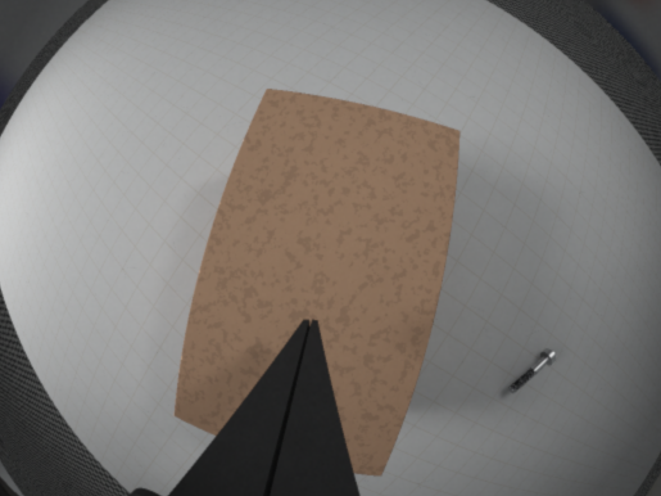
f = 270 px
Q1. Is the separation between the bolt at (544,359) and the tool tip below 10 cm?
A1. No

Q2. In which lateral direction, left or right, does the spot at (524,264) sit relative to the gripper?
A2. Right

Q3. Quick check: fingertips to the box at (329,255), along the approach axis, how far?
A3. 3.4 cm

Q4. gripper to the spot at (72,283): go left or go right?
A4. Left

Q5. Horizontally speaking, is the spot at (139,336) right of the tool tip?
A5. No

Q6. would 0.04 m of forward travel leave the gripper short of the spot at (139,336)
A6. Yes

